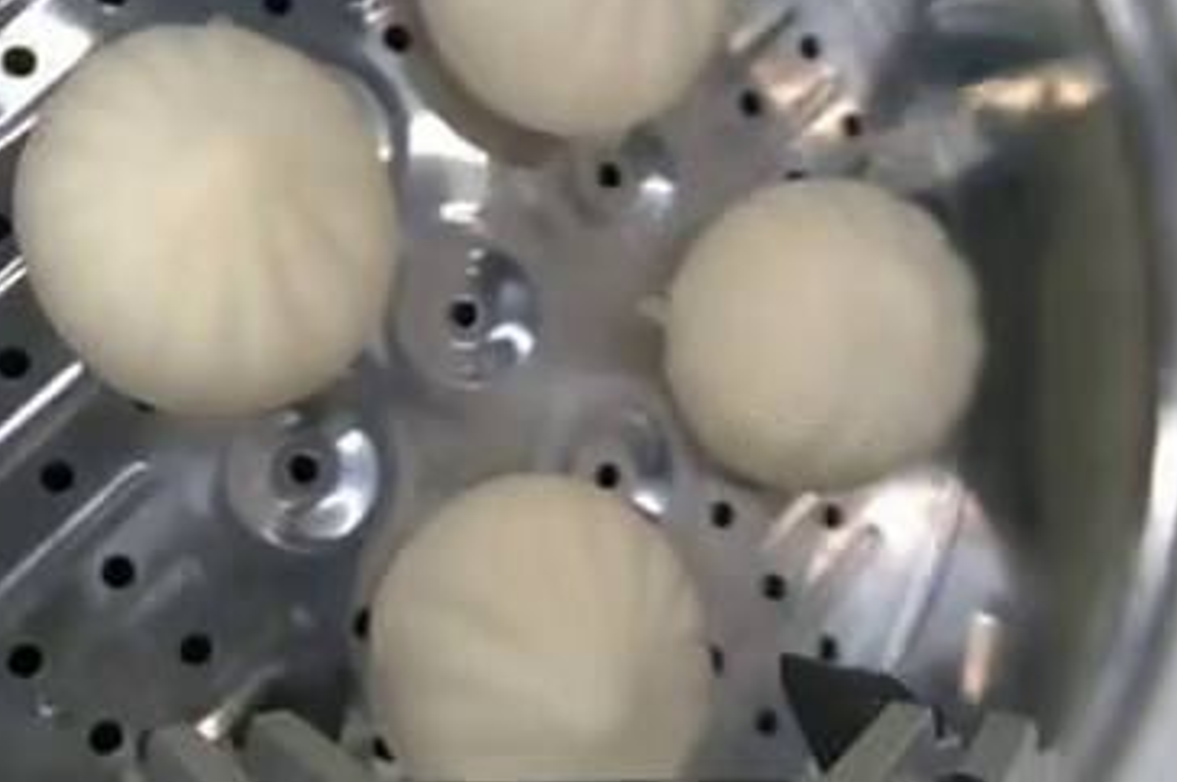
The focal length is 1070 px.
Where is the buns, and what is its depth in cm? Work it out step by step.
Pixel: (202, 214)
Edges: (142, 30), (269, 410)
Span in the image = sqrt((269 - 142)^2 + (410 - 30)^2) = 401 px
Physical span ≈ 7.3 cm
Depth = focal length * physical span / span in the image = 1070 * 7.3 / 401 = 19.5 cm
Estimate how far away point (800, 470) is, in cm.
24.4
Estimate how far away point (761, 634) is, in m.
0.265
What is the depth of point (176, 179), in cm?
18.2
